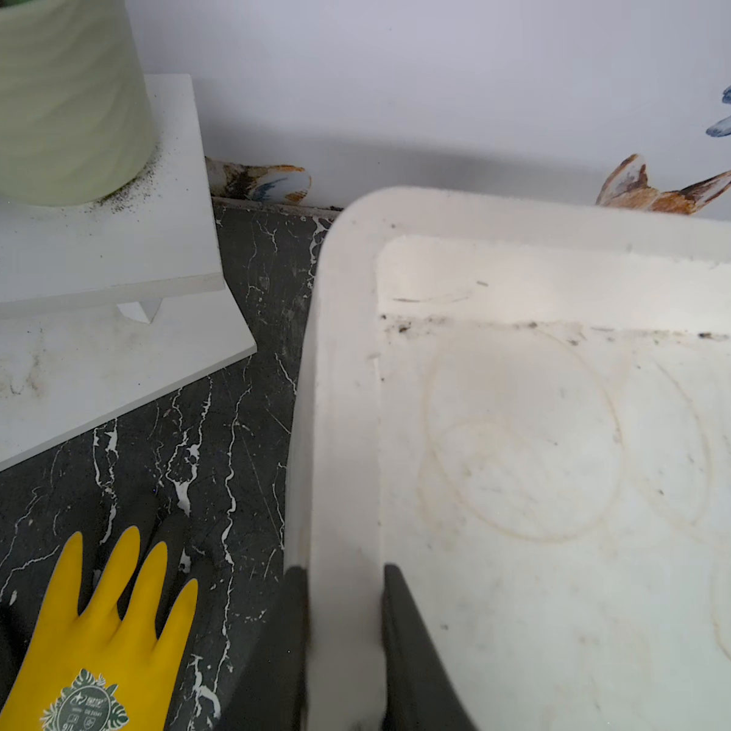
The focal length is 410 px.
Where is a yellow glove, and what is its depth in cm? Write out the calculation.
Location: (96, 678)
Edges: (38, 618), (177, 672)
Span in the image = sqrt((177 - 38)^2 + (672 - 618)^2) = 149 px
True span ≈ 9.3 cm
Depth = focal length * true span / span in the image = 410 * 9.3 / 149 = 25.6 cm
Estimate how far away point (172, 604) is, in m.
0.290
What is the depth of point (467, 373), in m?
0.124
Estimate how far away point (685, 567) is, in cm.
11.7
